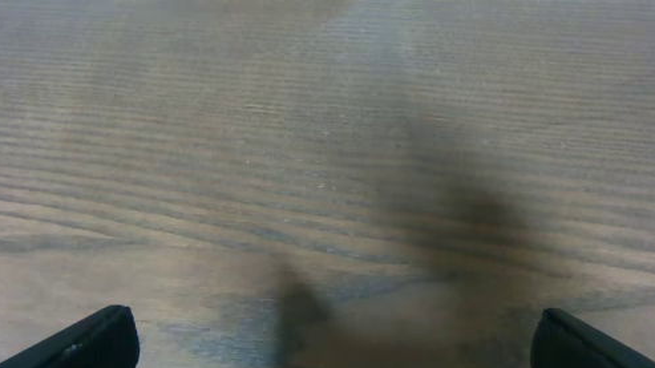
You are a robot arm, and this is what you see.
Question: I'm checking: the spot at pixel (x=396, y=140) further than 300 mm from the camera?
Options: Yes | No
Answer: No

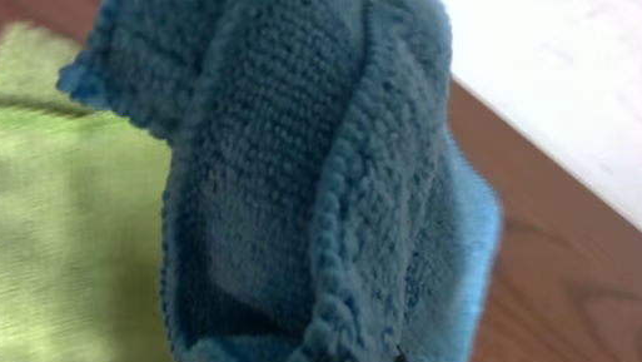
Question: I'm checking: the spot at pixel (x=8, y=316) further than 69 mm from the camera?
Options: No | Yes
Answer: Yes

